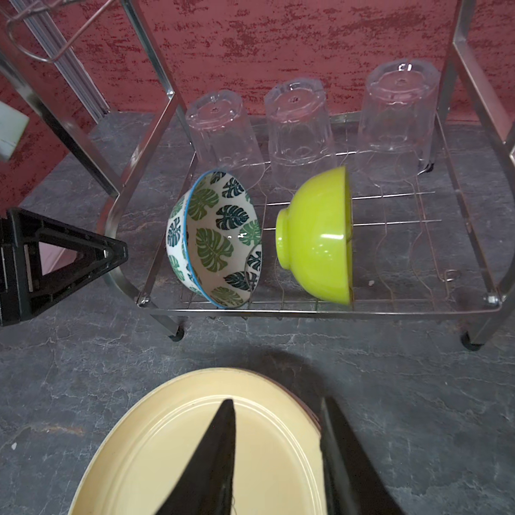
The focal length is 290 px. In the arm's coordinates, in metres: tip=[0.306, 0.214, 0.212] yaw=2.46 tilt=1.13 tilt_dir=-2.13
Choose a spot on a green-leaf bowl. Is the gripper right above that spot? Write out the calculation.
Green-leaf bowl: at (214, 240)
Going straight down, the gripper lands at: (325, 457)
Error right in the image ≈ -0.088 m
Error up in the image ≈ 0.174 m
Image right, in the arm's axes = (cos(yaw), sin(yaw)) = (cos(2.46), sin(2.46)) = (-0.777, 0.630)
Image up, in the arm's axes = (-sin(yaw), cos(yaw)) = (-0.630, -0.777)
Move = error right * image right + error up * image up = -0.088 * (-0.777, 0.630) + 0.174 * (-0.630, -0.777) = (-0.041, -0.191) m
New position = tip + move = (0.306, 0.214) + (-0.041, -0.191) = (0.265, 0.023) m
Length of the move = sqrt((-0.041)^2 + (-0.191)^2) = 0.195 m
Lined up (within 0.02 m)? 0.195 >= 0.02, so no
